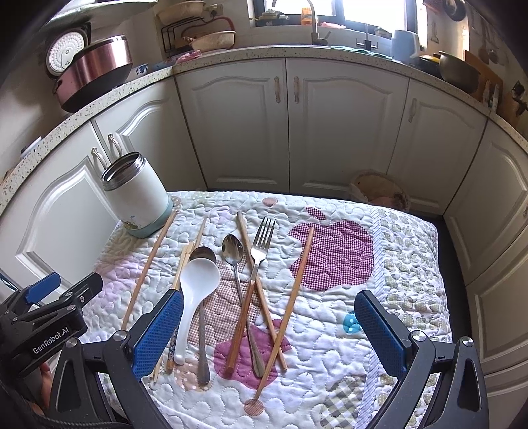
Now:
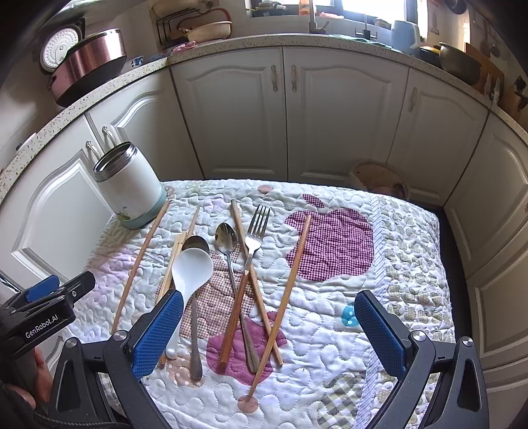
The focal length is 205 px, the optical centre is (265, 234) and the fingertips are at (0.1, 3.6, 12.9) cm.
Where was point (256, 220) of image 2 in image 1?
[261, 231]
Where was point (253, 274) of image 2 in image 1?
[259, 284]
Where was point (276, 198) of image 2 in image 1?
[280, 210]
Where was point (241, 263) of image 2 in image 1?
[247, 273]
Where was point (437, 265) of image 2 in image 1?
[435, 274]
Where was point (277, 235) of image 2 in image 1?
[281, 246]
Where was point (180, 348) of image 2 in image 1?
[187, 354]
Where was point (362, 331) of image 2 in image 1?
[362, 336]
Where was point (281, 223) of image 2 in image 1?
[285, 235]
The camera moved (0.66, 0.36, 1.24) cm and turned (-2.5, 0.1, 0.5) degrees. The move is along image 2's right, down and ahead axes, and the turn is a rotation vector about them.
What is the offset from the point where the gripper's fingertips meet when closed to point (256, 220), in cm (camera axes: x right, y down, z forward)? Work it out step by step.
Same point in image 1: (261, 231)
Lens distortion: small
Without the rotation = (261, 231) rotated by (2.5, -0.1, -0.5) degrees = (261, 222)
Shift in x = 261 - 256 = 5 px, too small to triangulate
Depth by eye: about 29.5 cm
Right of the camera = (x - centre x) * depth / focal length = (256 - 265) * 29.5 / 205 = -1.3 cm
Down from the camera = (y - centre y) * depth / focal length = (220 - 234) * 29.5 / 205 = -2.0 cm
Offset = (right, down, depth) - fingertips = (-1.3, -2.0, 29.5) - (0.1, 3.6, 12.9) = (-1.4, -5.6, 16.6) cm
Between the fingers? no
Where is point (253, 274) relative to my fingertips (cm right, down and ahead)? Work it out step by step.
Same point in image 1: (259, 284)
Lens distortion: small
Without the rotation = (259, 284) rotated by (2.5, -0.1, -0.5) degrees = (259, 275)
Shift in x = 259 - 253 = 6 px, too small to triangulate
Depth by eye: about 23.9 cm
Right of the camera = (x - centre x) * depth / focal length = (253 - 265) * 23.9 / 205 = -1.4 cm
Down from the camera = (y - centre y) * depth / focal length = (274 - 234) * 23.9 / 205 = 4.7 cm
Offset = (right, down, depth) - fingertips = (-1.4, 4.7, 23.9) - (0.1, 3.6, 12.9) = (-1.5, 1.1, 11.0) cm
Between the fingers? no
